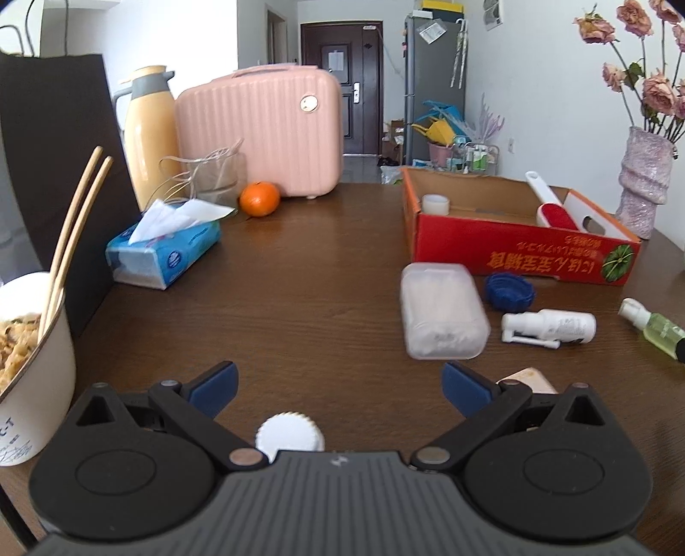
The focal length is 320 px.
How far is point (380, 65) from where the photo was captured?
3.77 meters

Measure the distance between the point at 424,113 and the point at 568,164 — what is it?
1.86m

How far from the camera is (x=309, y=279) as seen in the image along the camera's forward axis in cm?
35.0

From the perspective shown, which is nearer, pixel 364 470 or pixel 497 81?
pixel 364 470

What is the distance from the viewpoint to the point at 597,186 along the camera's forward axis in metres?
0.87

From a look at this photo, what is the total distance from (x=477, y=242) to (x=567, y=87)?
1334 mm

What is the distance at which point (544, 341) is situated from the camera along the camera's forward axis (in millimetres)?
246

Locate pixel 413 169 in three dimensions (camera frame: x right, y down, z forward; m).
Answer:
(0.122, -0.195, 0.504)

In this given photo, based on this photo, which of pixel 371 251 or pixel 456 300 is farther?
pixel 371 251

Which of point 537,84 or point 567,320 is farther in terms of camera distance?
point 537,84

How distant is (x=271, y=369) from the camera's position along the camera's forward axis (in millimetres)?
243

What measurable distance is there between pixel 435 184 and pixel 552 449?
20.36 inches

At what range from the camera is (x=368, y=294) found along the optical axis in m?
0.33

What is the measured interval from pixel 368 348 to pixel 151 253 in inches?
9.95

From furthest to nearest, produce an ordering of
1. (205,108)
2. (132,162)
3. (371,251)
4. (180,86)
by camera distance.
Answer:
(180,86), (132,162), (205,108), (371,251)

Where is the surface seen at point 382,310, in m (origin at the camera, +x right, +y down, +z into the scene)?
(0.040, 0.024, 0.302)

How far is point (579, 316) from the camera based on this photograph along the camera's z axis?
23.8cm

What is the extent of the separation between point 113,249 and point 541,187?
0.64 m

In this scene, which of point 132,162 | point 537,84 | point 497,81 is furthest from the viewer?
point 497,81

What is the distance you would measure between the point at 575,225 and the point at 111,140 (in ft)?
2.24

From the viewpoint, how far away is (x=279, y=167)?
530mm

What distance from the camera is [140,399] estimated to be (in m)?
0.08

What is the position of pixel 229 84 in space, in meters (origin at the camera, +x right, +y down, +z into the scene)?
(-0.190, -0.343, 0.444)
